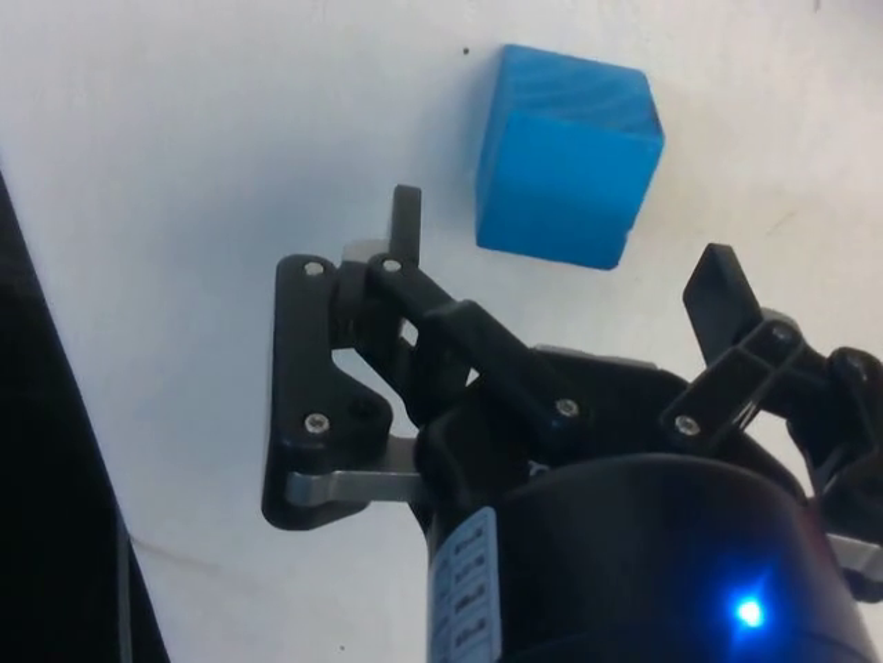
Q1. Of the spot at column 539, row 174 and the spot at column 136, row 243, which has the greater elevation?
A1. The spot at column 539, row 174.

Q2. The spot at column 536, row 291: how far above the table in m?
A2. ~0.000 meters.

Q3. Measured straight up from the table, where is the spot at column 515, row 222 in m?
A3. ~0.050 meters.

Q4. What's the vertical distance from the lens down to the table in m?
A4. ~0.283 meters.

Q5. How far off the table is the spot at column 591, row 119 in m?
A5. ~0.044 meters.

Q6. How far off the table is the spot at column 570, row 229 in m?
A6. ~0.050 meters.

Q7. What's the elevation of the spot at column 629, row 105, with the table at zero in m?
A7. ~0.030 meters.

